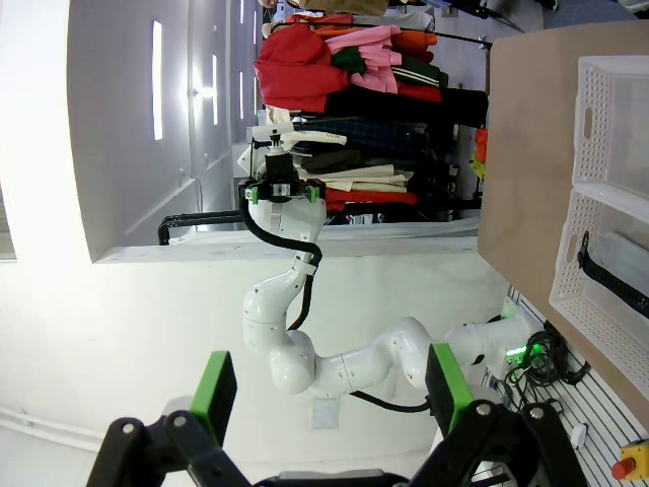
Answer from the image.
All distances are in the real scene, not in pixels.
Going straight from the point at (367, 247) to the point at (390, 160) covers 493 millimeters.
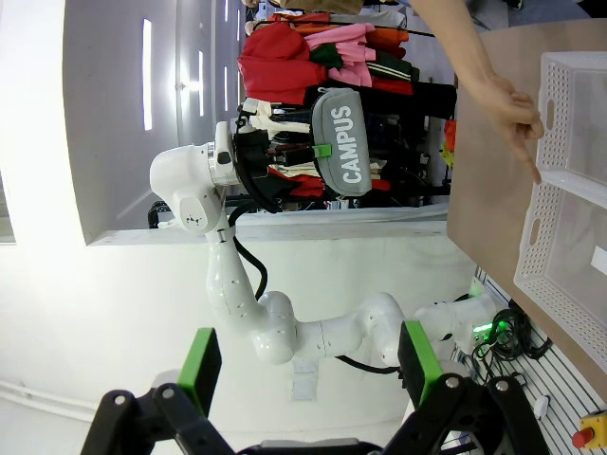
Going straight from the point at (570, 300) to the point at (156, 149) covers 3353 millimeters.
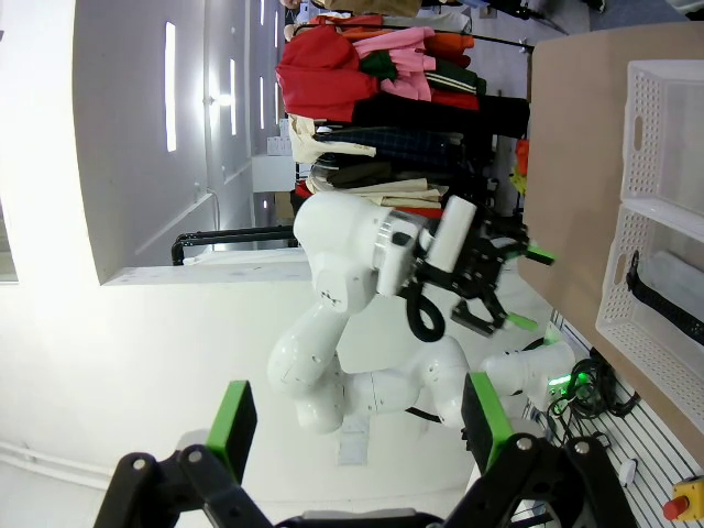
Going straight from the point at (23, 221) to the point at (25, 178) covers 239 millimeters.
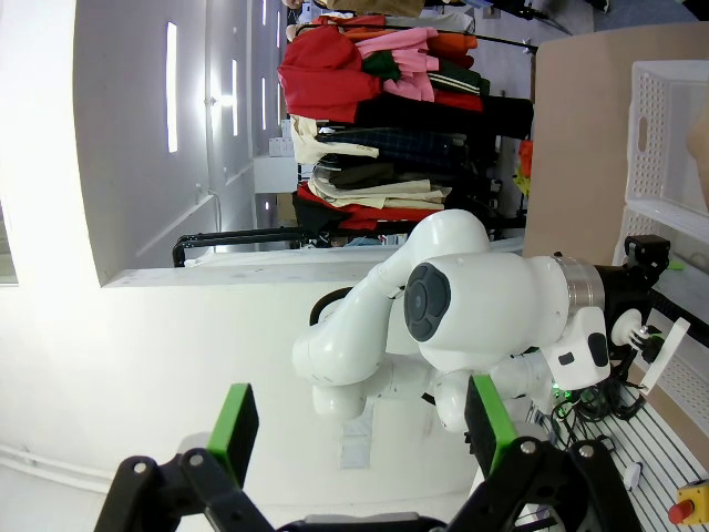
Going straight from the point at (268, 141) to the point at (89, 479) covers 5550 millimeters.
